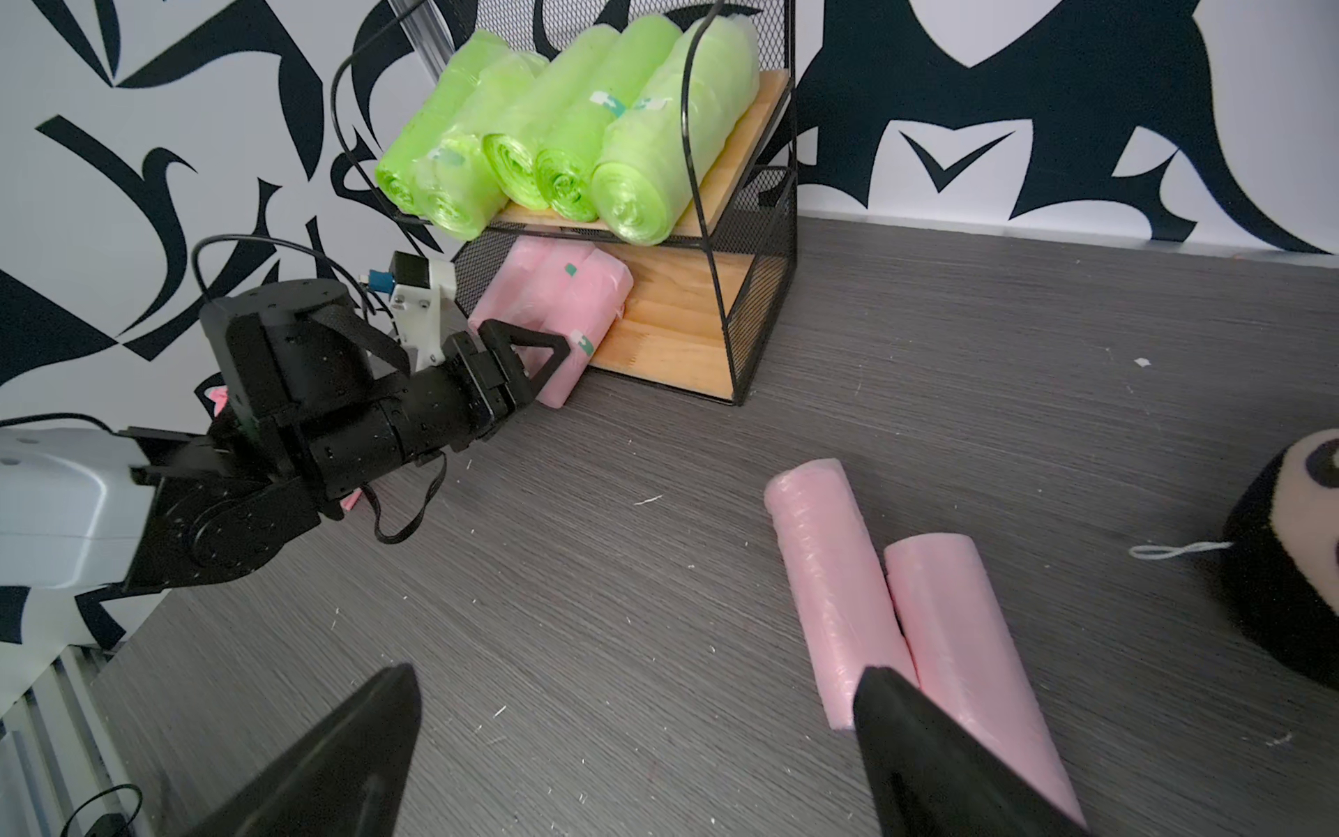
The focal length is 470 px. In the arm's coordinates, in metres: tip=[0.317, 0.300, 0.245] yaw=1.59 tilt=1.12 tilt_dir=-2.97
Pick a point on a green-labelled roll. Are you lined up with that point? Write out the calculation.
Green-labelled roll: at (513, 137)
Where the gripper would land if lowered vertically: (767, 757)
Offset right in the picture ≈ -0.087 m
Offset up in the picture ≈ 0.286 m
Picture right, in the arm's axes = (cos(yaw), sin(yaw)) = (cos(1.59), sin(1.59)) = (-0.019, 1.000)
Picture up, in the arm's axes = (-sin(yaw), cos(yaw)) = (-1.000, -0.019)
Move = offset right · picture right + offset up · picture up = -0.087 · (-0.019, 1.000) + 0.286 · (-1.000, -0.019) = (-0.284, -0.092) m
New position = tip + move = (0.317, 0.300) + (-0.284, -0.092) = (0.033, 0.208) m
Length of the move = √((-0.284)² + (-0.092)²) = 0.299 m
Lined up (within 0.02 m)? 0.299 ≥ 0.02, so no
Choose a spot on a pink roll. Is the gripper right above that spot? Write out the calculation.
Pink roll: at (848, 620)
Where the gripper would land if lowered vertically: (767, 757)
Offset right in the picture ≈ 0.056 m
Offset up in the picture ≈ 0.055 m
Picture right, in the arm's axes = (cos(yaw), sin(yaw)) = (cos(1.59), sin(1.59)) = (-0.019, 1.000)
Picture up, in the arm's axes = (-sin(yaw), cos(yaw)) = (-1.000, -0.019)
Move = offset right · picture right + offset up · picture up = 0.056 · (-0.019, 1.000) + 0.055 · (-1.000, -0.019) = (-0.056, 0.055) m
New position = tip + move = (0.317, 0.300) + (-0.056, 0.055) = (0.261, 0.355) m
Length of the move = √((-0.056)² + 0.055²) = 0.078 m
Lined up (within 0.02 m)? 0.078 ≥ 0.02, so no
